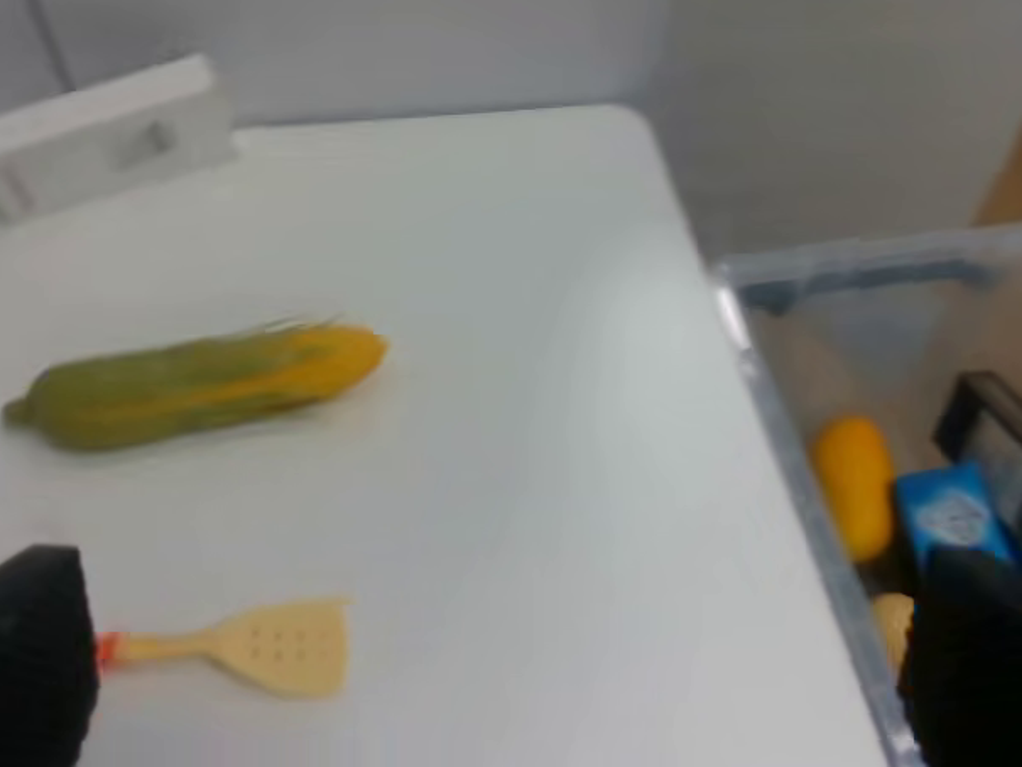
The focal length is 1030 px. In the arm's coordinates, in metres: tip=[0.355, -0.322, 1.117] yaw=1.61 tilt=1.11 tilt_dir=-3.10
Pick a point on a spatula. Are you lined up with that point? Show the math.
Spatula: at (254, 646)
Where the gripper would land if it went straight down: below the picture
Gap right in the picture ~ -0.106 m
Gap up in the picture ~ 0.171 m
Picture right, in the arm's axes = (cos(yaw), sin(yaw)) = (cos(1.61), sin(1.61)) = (-0.039, 0.999)
Picture up, in the arm's axes = (-sin(yaw), cos(yaw)) = (-0.999, -0.039)
Move = gap right * picture right + gap up * picture up = -0.106 * (-0.039, 0.999) + 0.171 * (-0.999, -0.039) = (-0.167, -0.113) m
New position = tip + move = (0.355, -0.322) + (-0.167, -0.113) = (0.188, -0.435) m
Length of the move = sqrt((-0.167)**2 + (-0.113)**2) = 0.202 m
Lined up (within 0.02 m)? 0.202 >= 0.02, so no
